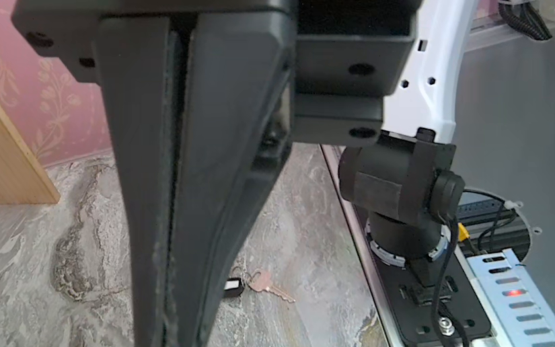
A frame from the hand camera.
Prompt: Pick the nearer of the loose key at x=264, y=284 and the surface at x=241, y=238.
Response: I'd say the surface at x=241, y=238.

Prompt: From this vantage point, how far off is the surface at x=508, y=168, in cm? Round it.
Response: 56 centimeters, roughly.

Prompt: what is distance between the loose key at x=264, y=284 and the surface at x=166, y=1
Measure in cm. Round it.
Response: Around 43 centimeters, point to point.

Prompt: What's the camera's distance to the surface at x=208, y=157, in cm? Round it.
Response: It's 10 centimeters away.

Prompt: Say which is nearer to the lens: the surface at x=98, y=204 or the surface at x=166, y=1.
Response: I'd say the surface at x=166, y=1.

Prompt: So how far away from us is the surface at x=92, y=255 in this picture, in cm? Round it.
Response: Somewhere near 56 centimeters.

